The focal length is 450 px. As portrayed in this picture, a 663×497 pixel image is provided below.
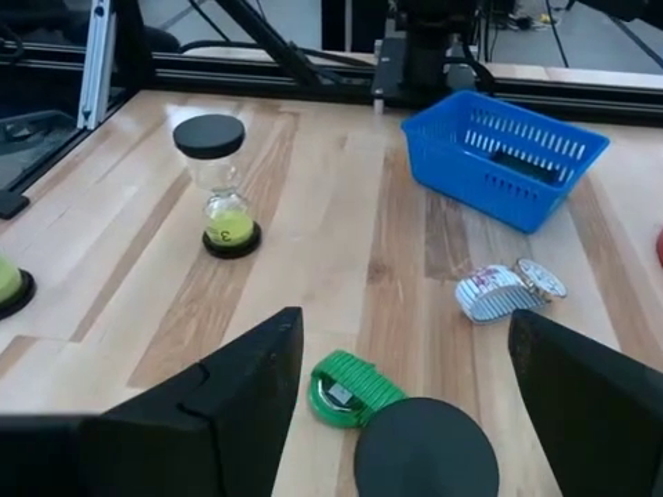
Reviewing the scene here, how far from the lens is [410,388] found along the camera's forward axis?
0.881 ft

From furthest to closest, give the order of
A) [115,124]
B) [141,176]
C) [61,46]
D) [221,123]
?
1. [61,46]
2. [115,124]
3. [141,176]
4. [221,123]

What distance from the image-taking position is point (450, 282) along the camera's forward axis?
333 millimetres

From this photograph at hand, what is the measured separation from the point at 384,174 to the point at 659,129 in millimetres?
356

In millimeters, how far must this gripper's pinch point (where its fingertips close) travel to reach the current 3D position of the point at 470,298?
192

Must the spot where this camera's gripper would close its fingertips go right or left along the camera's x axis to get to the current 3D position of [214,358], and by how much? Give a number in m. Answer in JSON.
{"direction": "left", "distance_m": 0.039}

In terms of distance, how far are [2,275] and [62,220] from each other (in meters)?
0.09

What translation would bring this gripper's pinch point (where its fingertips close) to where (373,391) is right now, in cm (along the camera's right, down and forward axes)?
(0.3, 5.5, 12.4)

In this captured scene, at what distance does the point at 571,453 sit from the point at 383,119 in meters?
0.49

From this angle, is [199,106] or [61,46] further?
[61,46]

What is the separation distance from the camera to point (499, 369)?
0.28 metres

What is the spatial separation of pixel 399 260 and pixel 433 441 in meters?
0.21

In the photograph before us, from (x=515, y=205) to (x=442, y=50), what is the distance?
0.25 metres

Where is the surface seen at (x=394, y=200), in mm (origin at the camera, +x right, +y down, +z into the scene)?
(58, -44, 410)

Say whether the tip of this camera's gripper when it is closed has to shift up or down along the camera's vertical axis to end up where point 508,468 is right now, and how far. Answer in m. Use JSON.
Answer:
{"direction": "down", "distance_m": 0.099}

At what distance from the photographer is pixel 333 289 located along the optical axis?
0.33m

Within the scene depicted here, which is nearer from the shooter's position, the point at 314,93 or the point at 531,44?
the point at 314,93

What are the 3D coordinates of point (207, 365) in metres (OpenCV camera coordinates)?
(-0.020, 0.019, 0.076)

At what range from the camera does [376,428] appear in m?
0.15

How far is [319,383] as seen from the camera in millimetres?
261

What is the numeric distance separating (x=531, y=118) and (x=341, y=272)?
9.24 inches

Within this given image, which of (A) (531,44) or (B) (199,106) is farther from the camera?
(A) (531,44)

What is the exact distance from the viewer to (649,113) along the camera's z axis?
1.669 ft

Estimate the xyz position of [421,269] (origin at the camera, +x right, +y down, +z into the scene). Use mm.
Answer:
(70, 17, 344)

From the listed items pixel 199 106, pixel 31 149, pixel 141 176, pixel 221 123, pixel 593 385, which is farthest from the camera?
pixel 199 106

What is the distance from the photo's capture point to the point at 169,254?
0.36 metres

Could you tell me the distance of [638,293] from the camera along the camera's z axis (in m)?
0.32
